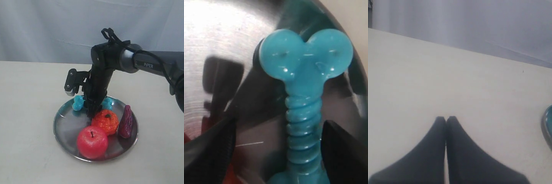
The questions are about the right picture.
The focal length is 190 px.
Prompt: Depth to the point at (374, 79), please. Tell me briefly.
Response: I'd say 42.8 cm.

Prompt: Guess how far the pale table seen at (421, 76) is from the lens. Tell me briefly.
Response: The depth is 47.7 cm.

Prompt: Which of these two is further from the camera: the point at (378, 155), the point at (511, 9)? Tell me briefly.
Response: The point at (511, 9) lies farther out.

